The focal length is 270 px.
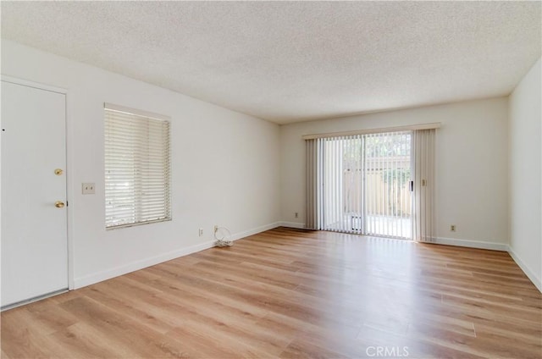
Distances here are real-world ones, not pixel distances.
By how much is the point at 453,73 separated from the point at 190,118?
3.73m

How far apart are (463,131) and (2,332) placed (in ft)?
20.9

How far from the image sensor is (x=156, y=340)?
201cm

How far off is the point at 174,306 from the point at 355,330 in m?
1.62

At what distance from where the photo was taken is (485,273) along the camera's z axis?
3363 millimetres

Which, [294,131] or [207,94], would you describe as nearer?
[207,94]

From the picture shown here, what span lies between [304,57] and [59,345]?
3.32 metres

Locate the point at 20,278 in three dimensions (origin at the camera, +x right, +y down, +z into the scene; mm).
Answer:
(-2410, 958, 2607)

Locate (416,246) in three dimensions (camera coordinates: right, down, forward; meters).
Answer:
(2.50, 1.16, 4.65)

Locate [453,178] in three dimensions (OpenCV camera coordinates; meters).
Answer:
(3.22, -0.02, 4.78)

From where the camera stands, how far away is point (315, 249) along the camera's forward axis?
455 cm

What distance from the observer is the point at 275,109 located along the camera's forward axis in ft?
17.1

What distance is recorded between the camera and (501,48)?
2.72m

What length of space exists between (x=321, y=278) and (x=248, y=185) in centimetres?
291

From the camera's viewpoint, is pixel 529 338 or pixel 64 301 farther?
pixel 64 301

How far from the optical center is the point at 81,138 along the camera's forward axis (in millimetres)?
3066

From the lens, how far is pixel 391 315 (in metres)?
2.35

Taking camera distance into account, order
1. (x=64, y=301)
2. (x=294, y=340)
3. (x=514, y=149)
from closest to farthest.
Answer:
(x=294, y=340) < (x=64, y=301) < (x=514, y=149)

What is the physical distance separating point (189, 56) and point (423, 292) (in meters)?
3.51

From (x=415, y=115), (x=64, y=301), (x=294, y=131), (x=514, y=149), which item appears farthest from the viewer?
(x=294, y=131)

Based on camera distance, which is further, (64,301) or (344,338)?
(64,301)

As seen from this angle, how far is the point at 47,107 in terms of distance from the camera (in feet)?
9.21

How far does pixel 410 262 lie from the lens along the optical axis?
3785mm
